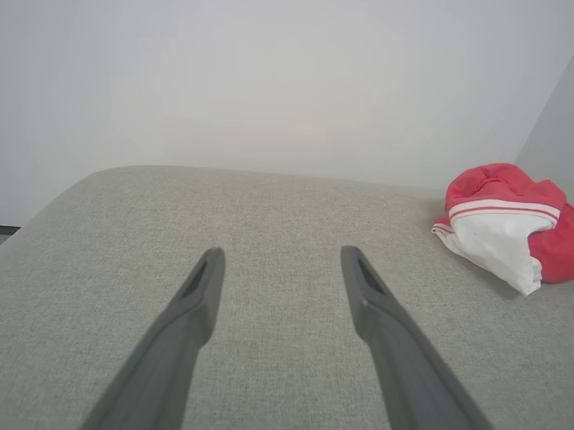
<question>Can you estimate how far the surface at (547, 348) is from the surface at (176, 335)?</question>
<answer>about 31.1 cm</answer>
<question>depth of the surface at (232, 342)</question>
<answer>about 22.8 cm</answer>
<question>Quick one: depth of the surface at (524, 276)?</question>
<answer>about 25.9 cm</answer>
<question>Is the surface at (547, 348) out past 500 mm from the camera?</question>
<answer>no</answer>
